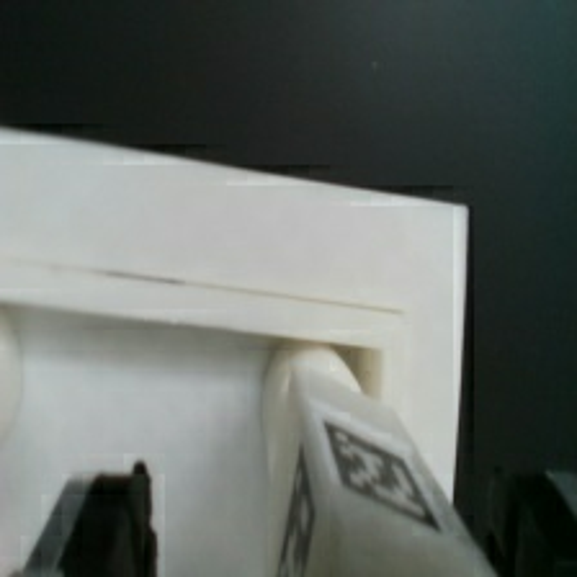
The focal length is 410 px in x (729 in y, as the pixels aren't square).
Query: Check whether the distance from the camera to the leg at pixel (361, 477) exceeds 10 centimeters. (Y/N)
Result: N
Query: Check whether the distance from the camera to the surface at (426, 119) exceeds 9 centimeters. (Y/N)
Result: Y
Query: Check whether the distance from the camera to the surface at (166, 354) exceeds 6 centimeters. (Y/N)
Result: Y
